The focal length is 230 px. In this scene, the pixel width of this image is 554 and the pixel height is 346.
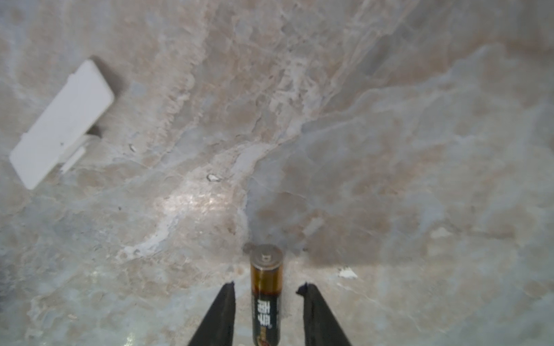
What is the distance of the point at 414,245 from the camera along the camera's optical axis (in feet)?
0.345

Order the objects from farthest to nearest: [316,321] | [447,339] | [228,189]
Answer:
[447,339], [228,189], [316,321]

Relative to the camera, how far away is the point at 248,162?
0.092 m

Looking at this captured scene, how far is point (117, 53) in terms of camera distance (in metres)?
0.079

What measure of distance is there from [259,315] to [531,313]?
136mm

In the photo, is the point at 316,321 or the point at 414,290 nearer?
the point at 316,321

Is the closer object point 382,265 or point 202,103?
point 202,103

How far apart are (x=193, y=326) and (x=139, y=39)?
0.133m

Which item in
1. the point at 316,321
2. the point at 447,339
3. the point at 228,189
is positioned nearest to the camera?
the point at 316,321

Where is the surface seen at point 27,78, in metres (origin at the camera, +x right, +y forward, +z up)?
(-0.093, 0.082, 0.033)

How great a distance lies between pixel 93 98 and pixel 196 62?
0.040 metres

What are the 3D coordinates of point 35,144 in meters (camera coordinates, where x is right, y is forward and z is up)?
(-0.096, 0.089, 0.011)

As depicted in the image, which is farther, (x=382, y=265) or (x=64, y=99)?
(x=382, y=265)

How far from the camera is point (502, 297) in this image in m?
0.115

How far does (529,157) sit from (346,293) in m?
0.092

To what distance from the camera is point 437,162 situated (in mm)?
91

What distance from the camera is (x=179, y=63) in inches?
3.12

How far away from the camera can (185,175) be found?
9.5 cm

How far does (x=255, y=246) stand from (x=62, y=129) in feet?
0.292

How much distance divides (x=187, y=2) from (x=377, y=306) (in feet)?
0.487

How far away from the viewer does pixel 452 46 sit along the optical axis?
7.6 centimetres

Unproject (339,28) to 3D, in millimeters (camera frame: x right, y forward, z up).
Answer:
(21, 75, 44)

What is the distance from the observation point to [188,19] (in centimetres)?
7.4
